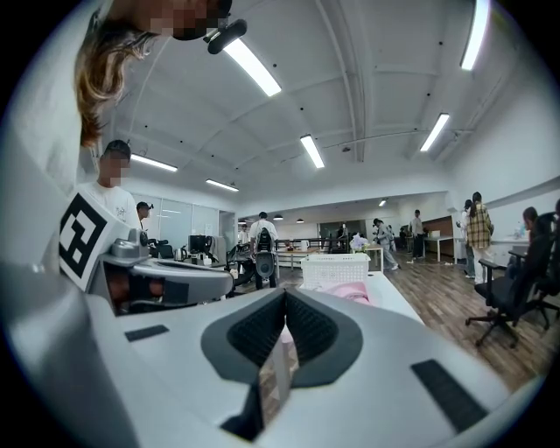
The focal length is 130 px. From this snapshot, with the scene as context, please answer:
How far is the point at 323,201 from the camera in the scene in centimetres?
420.2

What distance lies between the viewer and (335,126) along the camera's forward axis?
2641mm

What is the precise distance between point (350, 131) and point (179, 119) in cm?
413.6

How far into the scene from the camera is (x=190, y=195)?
4097 mm

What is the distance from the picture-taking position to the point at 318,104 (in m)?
2.115

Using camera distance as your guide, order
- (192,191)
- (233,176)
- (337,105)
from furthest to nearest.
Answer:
(233,176), (192,191), (337,105)

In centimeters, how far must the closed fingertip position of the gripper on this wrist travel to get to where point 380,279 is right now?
103.8

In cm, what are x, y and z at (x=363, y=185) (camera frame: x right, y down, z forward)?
(243.0, -114.5, 363.0)

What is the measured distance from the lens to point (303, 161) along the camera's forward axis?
4.242m

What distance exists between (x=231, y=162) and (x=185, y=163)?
1.576m

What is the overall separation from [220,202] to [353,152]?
17.129ft

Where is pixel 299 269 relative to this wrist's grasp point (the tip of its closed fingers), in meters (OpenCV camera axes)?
(0.514, 1.497, 4.171)

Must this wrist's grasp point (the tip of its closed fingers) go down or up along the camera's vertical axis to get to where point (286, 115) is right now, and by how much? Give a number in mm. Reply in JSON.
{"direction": "up", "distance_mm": 2460}

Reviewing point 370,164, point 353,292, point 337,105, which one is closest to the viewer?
point 353,292

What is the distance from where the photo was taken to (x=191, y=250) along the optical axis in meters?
3.017

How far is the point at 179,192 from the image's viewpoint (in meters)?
3.780

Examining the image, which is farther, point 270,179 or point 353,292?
point 270,179

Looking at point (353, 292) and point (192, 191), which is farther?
point (192, 191)

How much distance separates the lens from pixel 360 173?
12.103 ft

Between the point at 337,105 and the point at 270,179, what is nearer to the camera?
the point at 337,105

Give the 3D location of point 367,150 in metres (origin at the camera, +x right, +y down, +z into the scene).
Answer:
(2.330, -2.067, 3.091)

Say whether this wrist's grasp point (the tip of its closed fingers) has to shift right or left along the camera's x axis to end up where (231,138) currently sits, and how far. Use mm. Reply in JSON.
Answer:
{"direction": "left", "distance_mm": 1456}

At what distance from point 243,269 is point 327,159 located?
4104 millimetres

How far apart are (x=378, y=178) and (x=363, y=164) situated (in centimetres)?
64.0

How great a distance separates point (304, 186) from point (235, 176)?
2.697 m

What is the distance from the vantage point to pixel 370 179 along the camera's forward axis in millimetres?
3536

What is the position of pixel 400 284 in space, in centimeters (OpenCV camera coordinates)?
(234.2, 125.2, 201.0)
